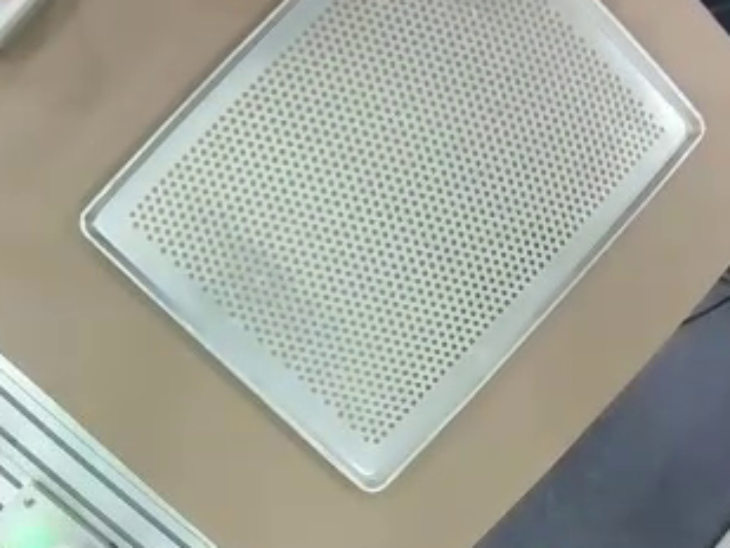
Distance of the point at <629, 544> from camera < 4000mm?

Yes.

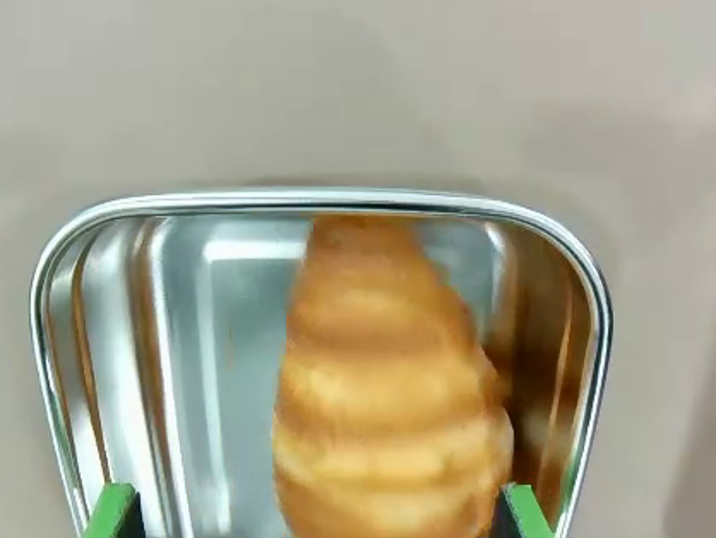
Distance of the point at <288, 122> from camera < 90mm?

No.

